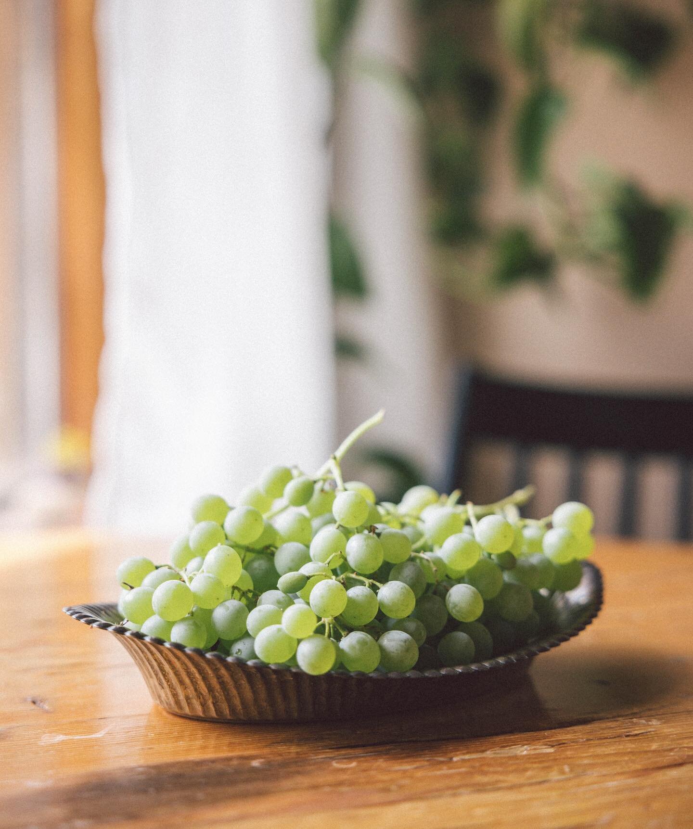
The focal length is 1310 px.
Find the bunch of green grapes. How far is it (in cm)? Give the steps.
Position in the image: (355, 574)
Edge pixels: (120, 583), (581, 567)
Size in pixels = √((581 - 120)² + (583 - 567)²) = 461 px
Physical size ≈ 21.5 cm
Distance = focal length · physical size / size in pixels = 1310 · 21.5 / 461 = 61.1 cm
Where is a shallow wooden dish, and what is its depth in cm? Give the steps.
Position in the image: (329, 691)
Edge pixels: (147, 682), (594, 616)
Size in pixels = √((594 - 147)² + (682 - 616)²) = 452 px
Physical size ≈ 20.5 cm
Distance = focal length · physical size / size in pixels = 1310 · 20.5 / 452 = 59.4 cm
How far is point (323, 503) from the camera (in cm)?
64.2
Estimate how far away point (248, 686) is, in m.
0.581
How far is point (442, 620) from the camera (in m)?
0.602
